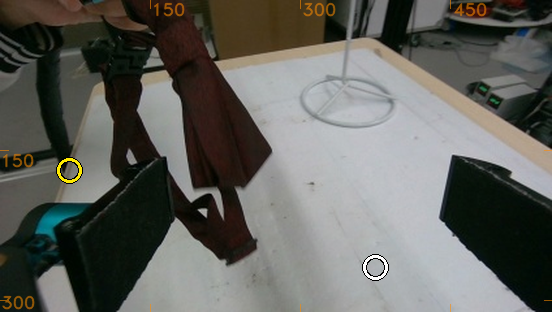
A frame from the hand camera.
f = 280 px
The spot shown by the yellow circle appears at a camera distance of 33.9 centimetres.
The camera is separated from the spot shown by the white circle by 23.4 centimetres.
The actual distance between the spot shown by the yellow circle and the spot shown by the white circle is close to 35.6 centimetres.
